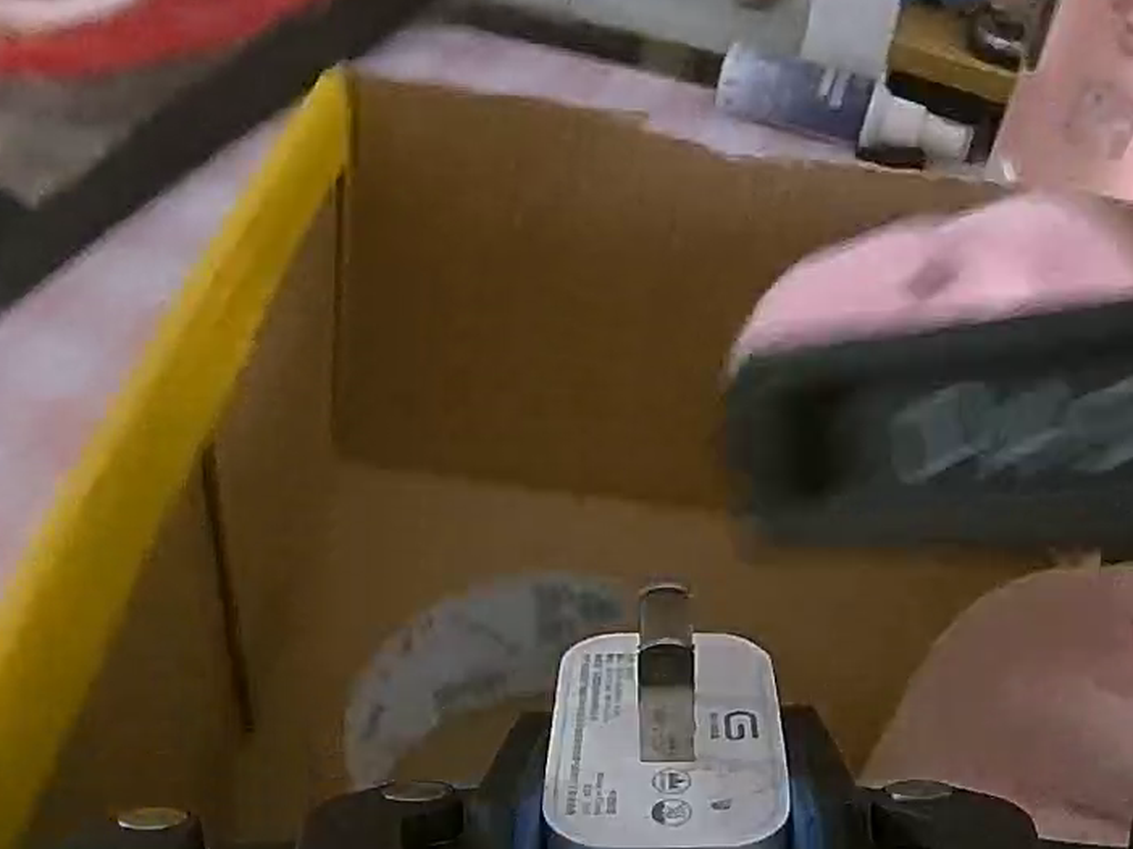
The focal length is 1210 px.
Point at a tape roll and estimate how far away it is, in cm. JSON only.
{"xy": [434, 659], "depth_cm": 25.2}
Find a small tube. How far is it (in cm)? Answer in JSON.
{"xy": [838, 94], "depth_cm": 53.2}
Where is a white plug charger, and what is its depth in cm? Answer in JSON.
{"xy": [668, 756], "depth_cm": 11.5}
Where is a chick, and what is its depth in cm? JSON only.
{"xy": [951, 271], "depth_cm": 16.1}
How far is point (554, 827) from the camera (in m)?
0.107
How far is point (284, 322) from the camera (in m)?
0.240
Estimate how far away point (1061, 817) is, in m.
0.204
